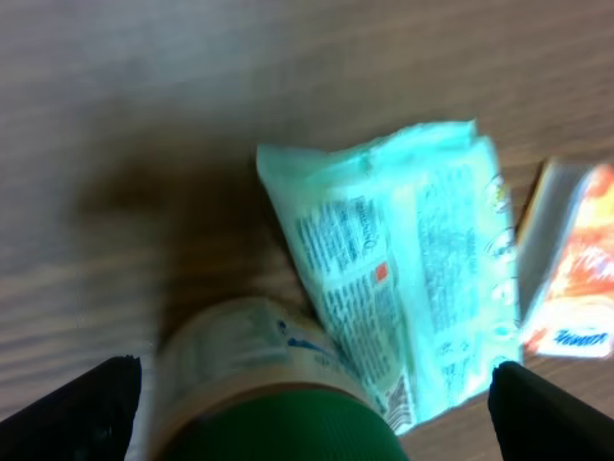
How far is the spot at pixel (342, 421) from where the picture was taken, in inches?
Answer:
3.6 in.
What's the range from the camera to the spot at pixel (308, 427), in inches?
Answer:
3.4 in.
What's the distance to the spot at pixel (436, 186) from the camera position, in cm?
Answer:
12.7 cm.
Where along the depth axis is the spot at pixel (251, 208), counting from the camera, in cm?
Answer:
14.5 cm.
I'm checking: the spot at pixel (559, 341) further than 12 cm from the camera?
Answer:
Yep.
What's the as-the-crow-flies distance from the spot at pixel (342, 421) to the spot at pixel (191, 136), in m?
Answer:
0.096 m.
